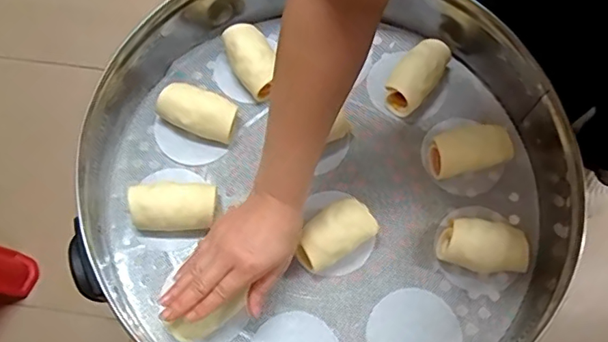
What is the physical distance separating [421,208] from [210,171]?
25.6cm

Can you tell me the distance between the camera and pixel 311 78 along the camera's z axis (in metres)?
0.445

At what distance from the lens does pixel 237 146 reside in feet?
2.072

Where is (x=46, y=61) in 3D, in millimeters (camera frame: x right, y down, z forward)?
(-669, -284, 1344)

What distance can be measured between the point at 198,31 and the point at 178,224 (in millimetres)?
270

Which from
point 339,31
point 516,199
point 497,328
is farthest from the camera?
point 516,199

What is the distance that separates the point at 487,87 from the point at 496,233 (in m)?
0.213

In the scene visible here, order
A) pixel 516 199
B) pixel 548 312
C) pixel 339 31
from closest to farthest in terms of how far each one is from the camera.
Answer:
pixel 339 31 < pixel 548 312 < pixel 516 199

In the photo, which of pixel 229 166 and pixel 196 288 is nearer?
pixel 196 288

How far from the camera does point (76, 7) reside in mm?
1388

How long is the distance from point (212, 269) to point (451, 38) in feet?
1.426

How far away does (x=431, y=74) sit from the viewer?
62.7 centimetres

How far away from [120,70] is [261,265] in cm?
27.2

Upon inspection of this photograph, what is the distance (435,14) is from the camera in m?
0.685

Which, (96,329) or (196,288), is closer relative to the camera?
(196,288)

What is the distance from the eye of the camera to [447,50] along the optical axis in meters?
0.648

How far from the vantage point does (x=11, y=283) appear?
1.058 metres

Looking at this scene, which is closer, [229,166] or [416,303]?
[416,303]

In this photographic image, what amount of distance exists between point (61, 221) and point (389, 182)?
41.17 inches

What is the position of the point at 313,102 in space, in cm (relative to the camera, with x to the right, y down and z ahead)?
(0.8, -6.0, 45.7)

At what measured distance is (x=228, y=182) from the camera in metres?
0.614

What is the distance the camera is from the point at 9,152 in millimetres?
1314

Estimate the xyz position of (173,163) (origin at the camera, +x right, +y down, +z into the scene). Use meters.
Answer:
(-0.158, -0.009, 0.622)
